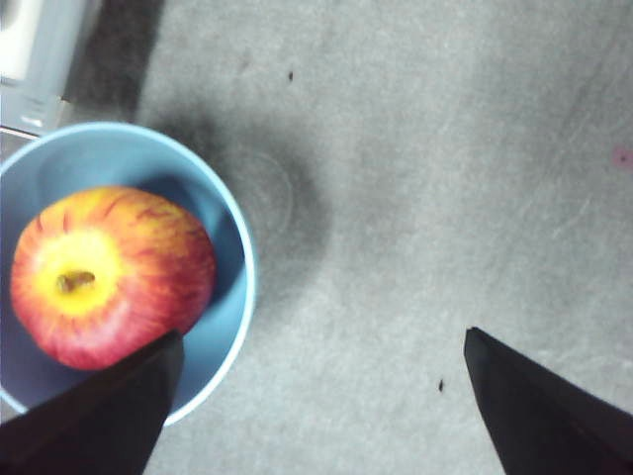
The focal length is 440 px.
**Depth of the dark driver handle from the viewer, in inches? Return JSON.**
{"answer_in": null}

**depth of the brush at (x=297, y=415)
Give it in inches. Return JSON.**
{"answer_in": null}

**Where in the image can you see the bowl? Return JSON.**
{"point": [229, 267]}

